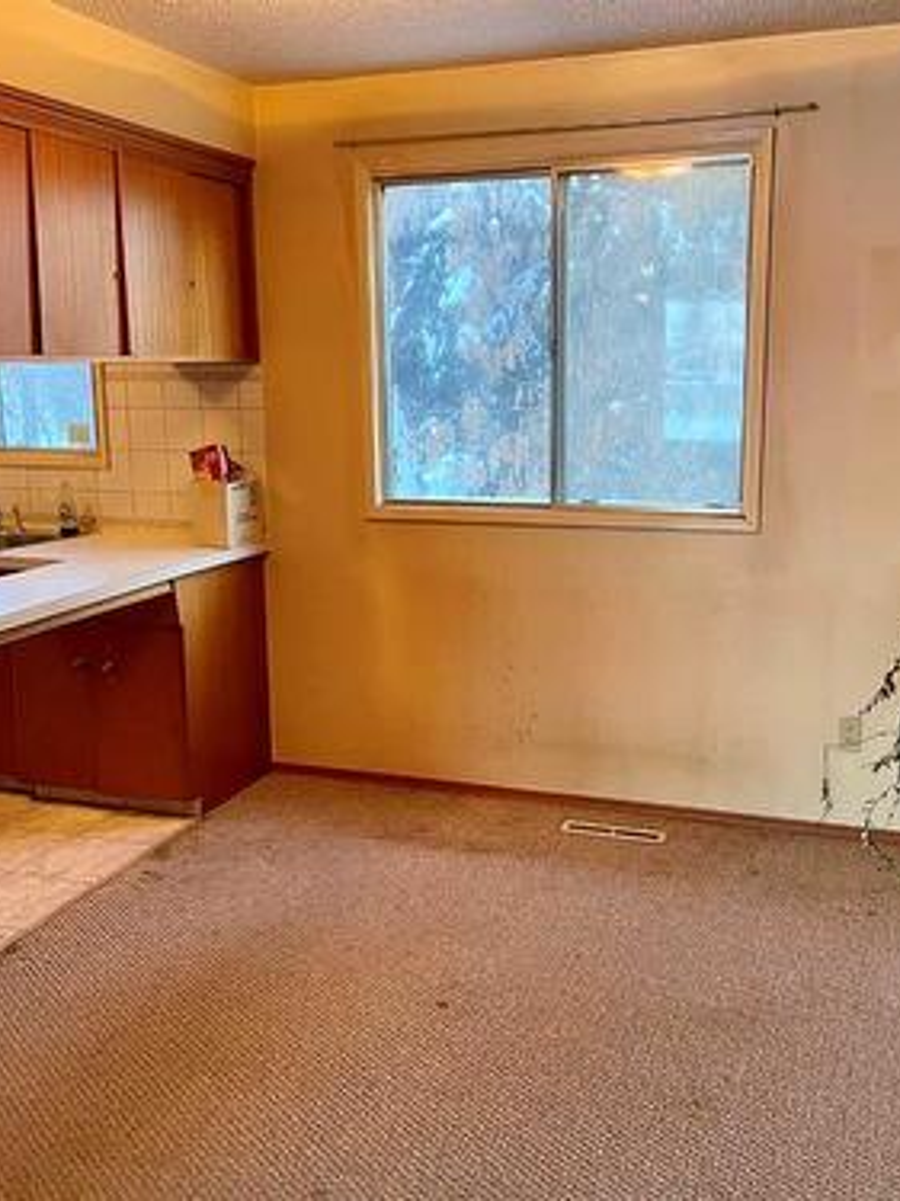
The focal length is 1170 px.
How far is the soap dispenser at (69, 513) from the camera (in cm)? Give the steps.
Opposite edges: (65, 481), (70, 538)
Actual size ≈ 21.7 cm
Size in pixels = √((70 − 65)² + (538 − 481)²) = 57 px
Depth = focal length × actual size ÷ size in pixels = 1170 × 21.7 ÷ 57 = 445.4 cm
